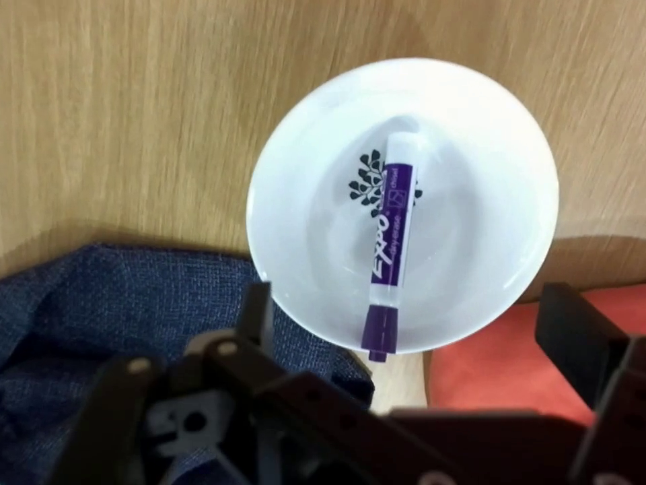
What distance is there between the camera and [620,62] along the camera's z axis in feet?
0.88

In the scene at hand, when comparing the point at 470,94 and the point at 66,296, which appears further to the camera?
the point at 66,296

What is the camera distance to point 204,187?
0.947ft

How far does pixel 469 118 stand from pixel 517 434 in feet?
0.59

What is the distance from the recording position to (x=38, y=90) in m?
0.26

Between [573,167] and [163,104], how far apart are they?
0.24m

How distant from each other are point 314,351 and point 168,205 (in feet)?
0.41

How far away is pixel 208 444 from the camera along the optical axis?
0.383 feet

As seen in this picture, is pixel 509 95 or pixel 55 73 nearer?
pixel 509 95

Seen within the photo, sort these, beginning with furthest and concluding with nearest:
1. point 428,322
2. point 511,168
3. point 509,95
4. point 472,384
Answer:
1. point 472,384
2. point 428,322
3. point 511,168
4. point 509,95

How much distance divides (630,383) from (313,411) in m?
0.06

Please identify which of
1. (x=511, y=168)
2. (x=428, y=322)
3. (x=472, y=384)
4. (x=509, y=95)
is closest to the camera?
(x=509, y=95)

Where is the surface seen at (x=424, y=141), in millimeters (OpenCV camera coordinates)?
(55, -55, 271)

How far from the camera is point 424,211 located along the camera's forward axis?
291mm

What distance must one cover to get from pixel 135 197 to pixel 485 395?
0.783 feet

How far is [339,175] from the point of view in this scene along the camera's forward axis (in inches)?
10.82

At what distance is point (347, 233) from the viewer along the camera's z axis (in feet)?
0.95

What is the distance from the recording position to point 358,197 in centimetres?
28.2

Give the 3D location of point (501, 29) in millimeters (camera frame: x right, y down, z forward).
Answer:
(93, -111, 260)

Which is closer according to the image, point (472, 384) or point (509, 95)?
point (509, 95)

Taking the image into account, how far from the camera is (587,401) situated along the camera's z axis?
13.4 centimetres

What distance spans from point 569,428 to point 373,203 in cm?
19.8

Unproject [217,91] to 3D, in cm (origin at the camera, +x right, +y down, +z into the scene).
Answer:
(-5.8, -8.2, 26.7)
